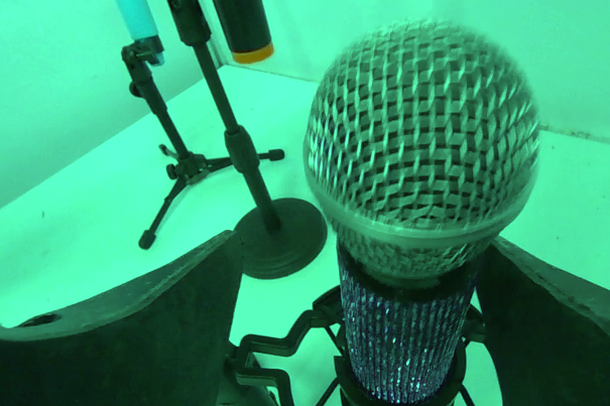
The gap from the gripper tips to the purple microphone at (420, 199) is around 7.0 cm.
